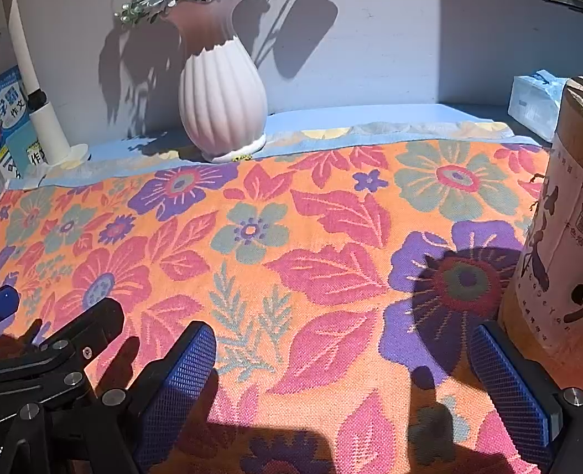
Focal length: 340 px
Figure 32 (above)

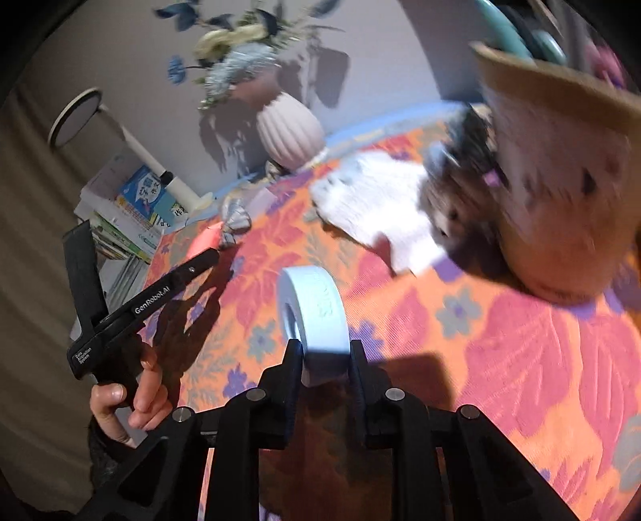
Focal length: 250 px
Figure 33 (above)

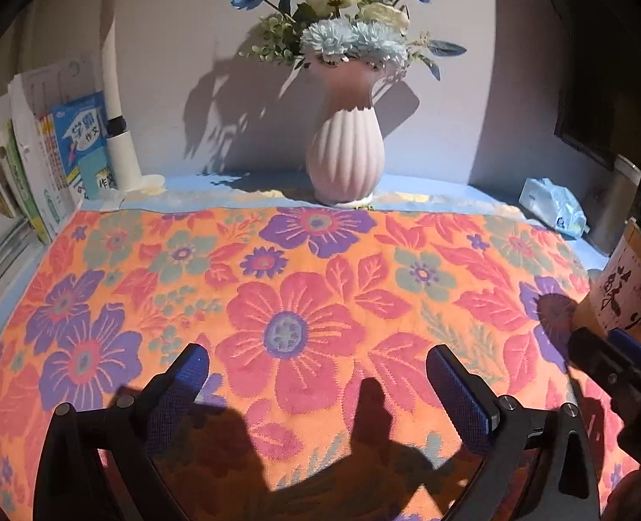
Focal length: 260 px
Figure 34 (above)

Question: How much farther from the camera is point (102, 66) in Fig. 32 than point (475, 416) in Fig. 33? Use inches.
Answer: 14.6 inches

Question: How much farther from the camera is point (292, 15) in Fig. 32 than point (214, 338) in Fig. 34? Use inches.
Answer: 7.7 inches

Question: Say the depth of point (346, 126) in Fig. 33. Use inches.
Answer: Approximately 15.5 inches

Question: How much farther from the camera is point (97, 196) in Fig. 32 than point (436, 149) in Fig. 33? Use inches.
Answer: 8.8 inches

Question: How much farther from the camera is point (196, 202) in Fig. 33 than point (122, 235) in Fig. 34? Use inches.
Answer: 11.9 inches

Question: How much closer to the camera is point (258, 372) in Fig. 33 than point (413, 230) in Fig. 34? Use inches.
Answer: 3.7 inches

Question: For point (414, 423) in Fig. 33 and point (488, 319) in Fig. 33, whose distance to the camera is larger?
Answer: Point (488, 319) in Fig. 33

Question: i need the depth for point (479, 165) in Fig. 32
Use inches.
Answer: Approximately 9.8 inches

